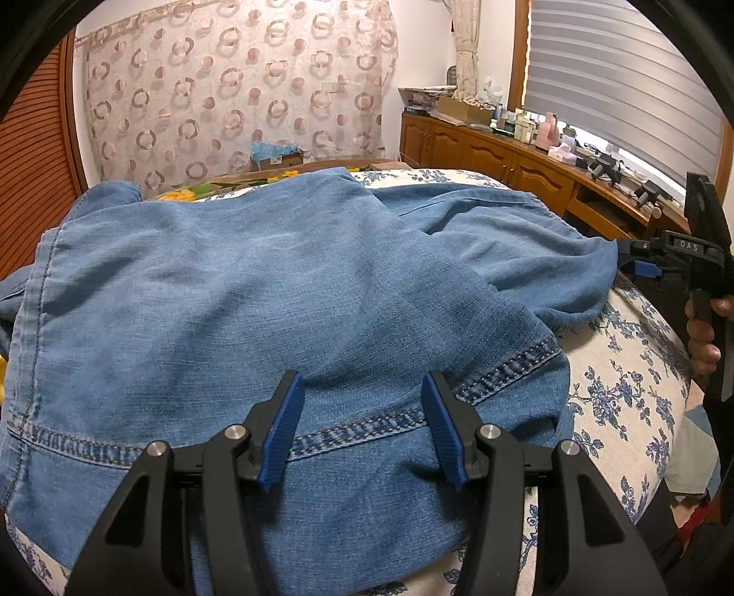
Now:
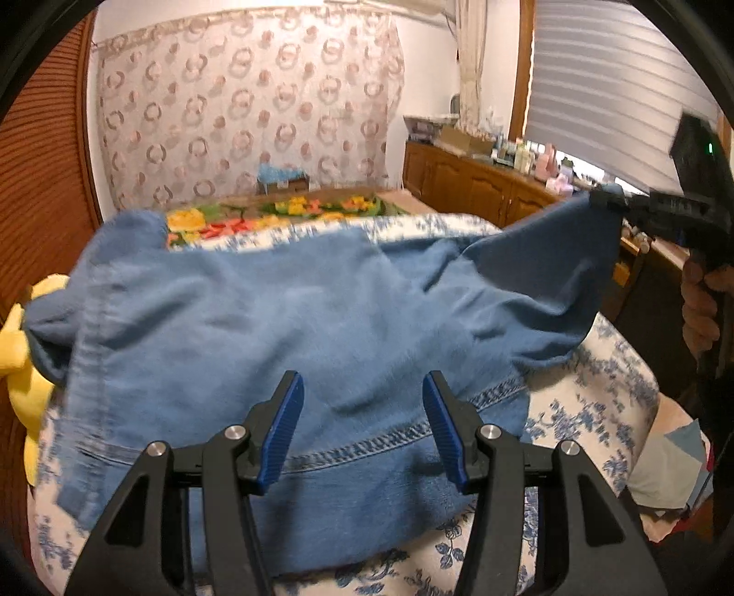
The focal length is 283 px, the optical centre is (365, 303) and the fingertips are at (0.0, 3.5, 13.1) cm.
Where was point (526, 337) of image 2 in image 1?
[549, 292]
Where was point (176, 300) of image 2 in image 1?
[123, 255]
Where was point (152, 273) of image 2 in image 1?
[103, 230]
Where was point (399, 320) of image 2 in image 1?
[388, 262]
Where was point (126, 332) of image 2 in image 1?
[66, 294]
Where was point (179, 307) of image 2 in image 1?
[125, 263]
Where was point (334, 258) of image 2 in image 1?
[311, 199]
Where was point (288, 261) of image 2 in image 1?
[258, 206]
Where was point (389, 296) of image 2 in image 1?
[376, 235]
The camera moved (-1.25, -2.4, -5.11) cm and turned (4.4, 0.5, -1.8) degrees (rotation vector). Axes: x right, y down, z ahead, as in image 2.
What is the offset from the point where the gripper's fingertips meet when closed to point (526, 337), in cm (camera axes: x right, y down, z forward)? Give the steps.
Match in image 1: (549, 292)
Lens distortion: too large to triangulate
Depth by eye ≈ 21.9 cm
Right of the camera ≈ 14.3 cm
Down from the camera ≈ 3.0 cm
From the fingertips = (right, down, depth) − fingertips = (14.3, 3.0, 21.9) − (0.0, 3.5, 13.1) = (14.3, -0.5, 8.8) cm
Would the fingertips close on that exact spot? no
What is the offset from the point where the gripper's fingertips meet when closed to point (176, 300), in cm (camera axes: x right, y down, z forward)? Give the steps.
Match in image 1: (123, 255)
Lens distortion: too large to triangulate
Depth by eye ≈ 18.6 cm
Right of the camera ≈ -14.8 cm
Down from the camera ≈ -0.3 cm
From the fingertips = (right, down, depth) − fingertips = (-14.8, -0.3, 18.6) − (0.0, 3.5, 13.1) = (-14.8, -3.8, 5.5) cm
Would the fingertips close on that exact spot? no
